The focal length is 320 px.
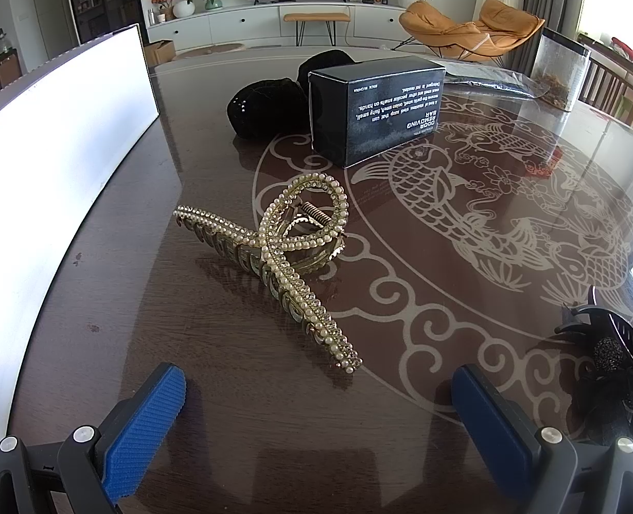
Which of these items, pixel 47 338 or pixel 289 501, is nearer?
pixel 289 501

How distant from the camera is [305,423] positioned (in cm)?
10.2

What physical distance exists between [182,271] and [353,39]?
2716mm

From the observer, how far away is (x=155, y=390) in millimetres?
84

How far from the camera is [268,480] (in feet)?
0.288

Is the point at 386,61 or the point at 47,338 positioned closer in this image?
the point at 47,338

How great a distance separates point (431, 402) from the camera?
10.5cm

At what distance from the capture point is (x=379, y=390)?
0.109 metres

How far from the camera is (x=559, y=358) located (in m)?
0.112

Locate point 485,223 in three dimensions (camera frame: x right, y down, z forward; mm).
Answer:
(98, -21, 166)

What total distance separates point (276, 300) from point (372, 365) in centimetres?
4.9

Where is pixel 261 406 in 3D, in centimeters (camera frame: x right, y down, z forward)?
(-2.0, 5.4, 10.5)

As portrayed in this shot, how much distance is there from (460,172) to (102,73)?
10.65 inches

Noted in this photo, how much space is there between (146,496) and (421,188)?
209 millimetres

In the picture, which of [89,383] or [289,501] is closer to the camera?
[289,501]

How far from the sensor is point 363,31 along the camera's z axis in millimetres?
2091

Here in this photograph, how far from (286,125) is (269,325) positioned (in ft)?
0.494

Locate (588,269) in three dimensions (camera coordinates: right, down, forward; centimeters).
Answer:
(17.2, 0.4, 14.5)

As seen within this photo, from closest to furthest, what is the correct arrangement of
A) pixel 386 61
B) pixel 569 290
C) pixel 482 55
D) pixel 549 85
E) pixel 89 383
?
pixel 89 383, pixel 569 290, pixel 386 61, pixel 549 85, pixel 482 55

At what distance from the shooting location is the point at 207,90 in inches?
11.78

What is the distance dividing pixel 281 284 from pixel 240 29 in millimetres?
2826

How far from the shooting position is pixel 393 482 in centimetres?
8.7

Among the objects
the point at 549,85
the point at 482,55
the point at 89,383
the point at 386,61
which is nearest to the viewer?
the point at 89,383
